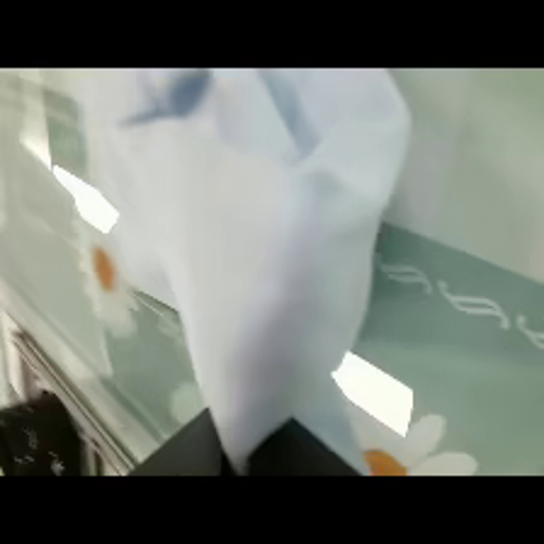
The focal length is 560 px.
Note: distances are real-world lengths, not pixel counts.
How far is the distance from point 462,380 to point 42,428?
56.7cm

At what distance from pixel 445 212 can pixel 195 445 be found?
130 mm

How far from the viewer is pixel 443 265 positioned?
219 mm

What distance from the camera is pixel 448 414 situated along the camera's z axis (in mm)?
238

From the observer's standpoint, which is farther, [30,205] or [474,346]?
[30,205]

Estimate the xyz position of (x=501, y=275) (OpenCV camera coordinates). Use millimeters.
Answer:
(95, -10, 199)

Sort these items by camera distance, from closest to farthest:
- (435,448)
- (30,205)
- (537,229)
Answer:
(537,229)
(435,448)
(30,205)

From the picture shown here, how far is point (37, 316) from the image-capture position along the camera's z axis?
0.697 meters

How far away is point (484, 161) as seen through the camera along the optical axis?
0.189 meters

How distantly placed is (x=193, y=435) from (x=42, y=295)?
0.551 meters

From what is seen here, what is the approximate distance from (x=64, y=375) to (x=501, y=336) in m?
0.563

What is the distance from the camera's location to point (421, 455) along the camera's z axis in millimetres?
257

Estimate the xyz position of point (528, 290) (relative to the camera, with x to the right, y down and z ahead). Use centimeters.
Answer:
(10.1, -0.4, 19.3)

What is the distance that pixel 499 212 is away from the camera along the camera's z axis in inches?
7.52

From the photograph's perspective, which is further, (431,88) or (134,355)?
(134,355)

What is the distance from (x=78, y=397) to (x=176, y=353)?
0.270m

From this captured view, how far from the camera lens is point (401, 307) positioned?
24.2 centimetres

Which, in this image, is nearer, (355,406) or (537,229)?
(537,229)

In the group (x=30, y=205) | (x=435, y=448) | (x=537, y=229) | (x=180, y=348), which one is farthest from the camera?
(x=30, y=205)

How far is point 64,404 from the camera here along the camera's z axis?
700mm

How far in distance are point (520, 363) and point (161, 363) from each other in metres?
0.299

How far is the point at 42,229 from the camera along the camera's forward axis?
59.0 cm

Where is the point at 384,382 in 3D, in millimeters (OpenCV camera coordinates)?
(70, 38, 263)
